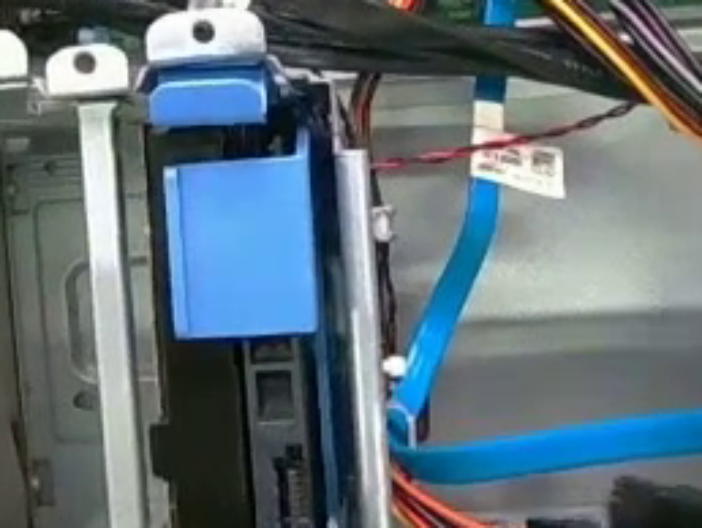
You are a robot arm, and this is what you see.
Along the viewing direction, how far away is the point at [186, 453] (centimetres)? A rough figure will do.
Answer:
Approx. 17 centimeters
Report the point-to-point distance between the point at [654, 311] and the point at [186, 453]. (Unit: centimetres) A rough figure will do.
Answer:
Approx. 19 centimeters
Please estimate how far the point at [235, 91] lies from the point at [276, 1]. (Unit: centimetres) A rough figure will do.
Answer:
Approx. 8 centimeters
